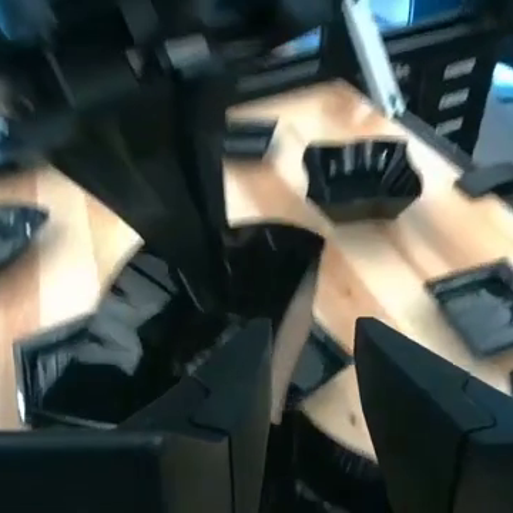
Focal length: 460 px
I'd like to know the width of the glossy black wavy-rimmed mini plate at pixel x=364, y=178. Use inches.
~3.3 inches
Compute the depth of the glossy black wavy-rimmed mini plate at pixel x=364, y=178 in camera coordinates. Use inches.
~14.3 inches
